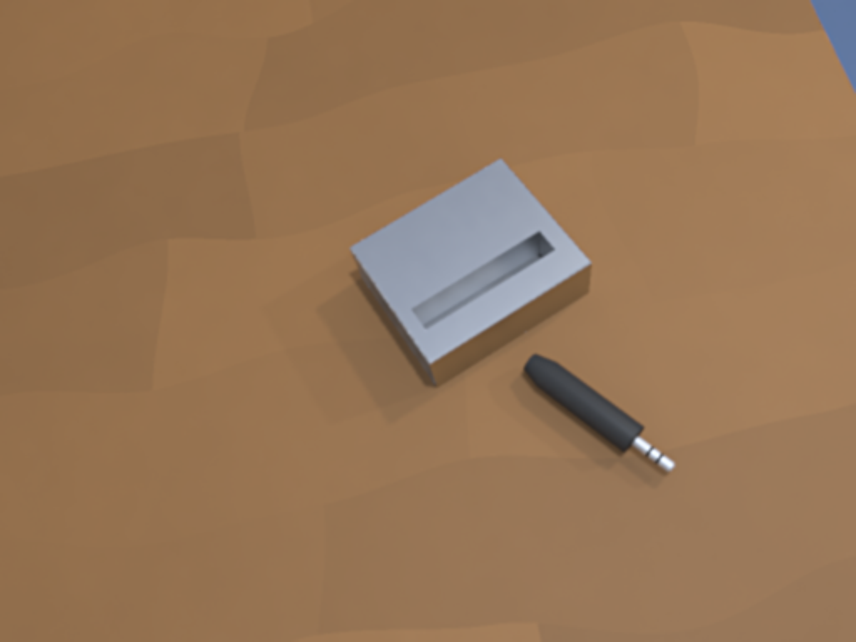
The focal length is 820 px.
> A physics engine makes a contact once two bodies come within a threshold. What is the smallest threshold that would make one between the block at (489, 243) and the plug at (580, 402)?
1.1cm
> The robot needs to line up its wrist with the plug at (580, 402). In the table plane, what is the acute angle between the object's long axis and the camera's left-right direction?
42 deg
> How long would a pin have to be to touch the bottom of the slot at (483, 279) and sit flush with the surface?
1.4cm
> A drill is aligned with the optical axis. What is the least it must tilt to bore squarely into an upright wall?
63 deg
